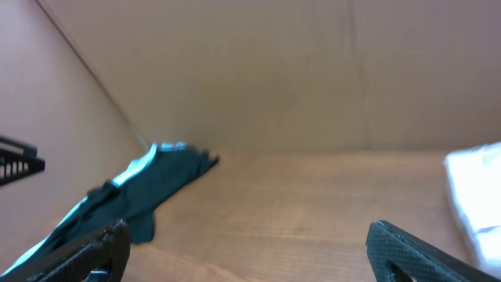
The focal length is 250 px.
The depth of the cloth near (472, 164) is 37.2 centimetres.
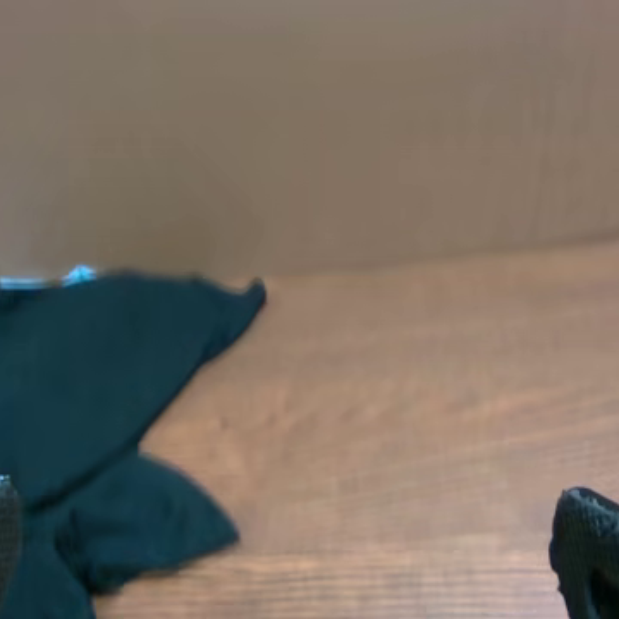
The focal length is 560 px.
The depth of the cloth near (35, 411) is 41.9 centimetres.
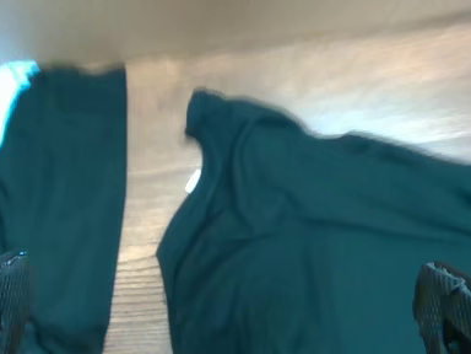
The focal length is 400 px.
The depth of the cloth near (314, 219) is 46.4 centimetres.
